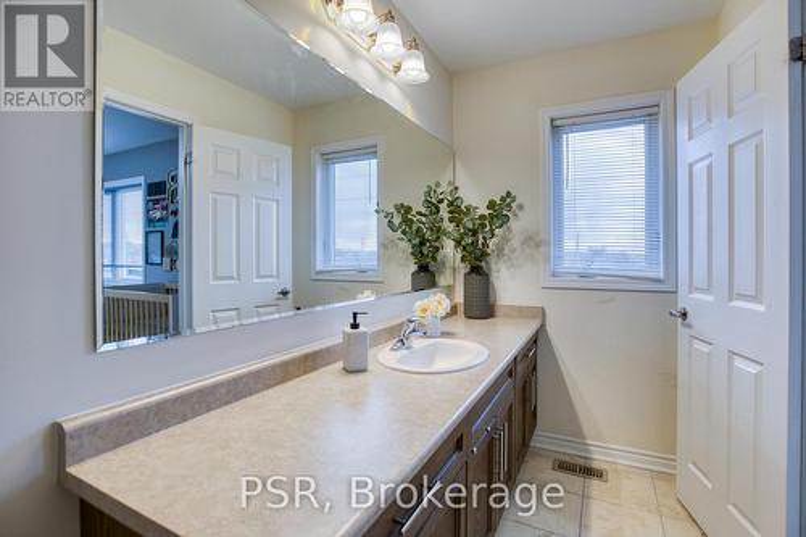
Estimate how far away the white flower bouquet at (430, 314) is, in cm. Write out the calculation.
Opposite edges: (436, 292), (435, 337)
Real size ≈ 21.1 cm
Size in pixels = √((436 − 435)² + (337 − 292)²) = 45 px
Focal length ≈ 400 px
Distance from the camera = focal length × real size ÷ size in pixels = 400 × 21.1 ÷ 45 = 187.6 cm
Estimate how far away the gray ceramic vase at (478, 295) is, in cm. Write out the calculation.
Opposite edges: (478, 266), (478, 319)
Real size ≈ 33.2 cm
Size in pixels = 319 − 266 = 53 px
Distance from the camera = focal length × real size ÷ size in pixels = 400 × 33.2 ÷ 53 = 250.6 cm
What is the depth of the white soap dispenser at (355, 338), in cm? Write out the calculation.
Opposite edges: (356, 310), (354, 372)
Real size ≈ 21.3 cm
Size in pixels = √((356 − 354)² + (372 − 310)²) = 62 px
Distance from the camera = focal length × real size ÷ size in pixels = 400 × 21.3 ÷ 62 = 137.4 cm
